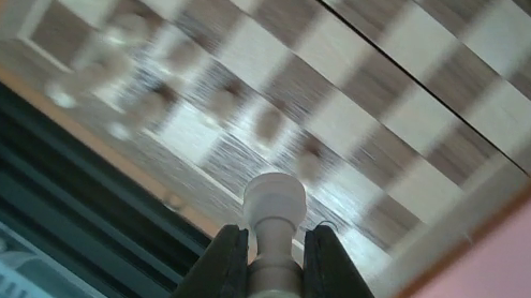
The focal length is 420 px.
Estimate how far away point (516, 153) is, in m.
0.225
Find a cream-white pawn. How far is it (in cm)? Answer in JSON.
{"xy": [148, 110], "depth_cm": 23.2}
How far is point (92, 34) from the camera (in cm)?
23.2
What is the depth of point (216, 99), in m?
0.232
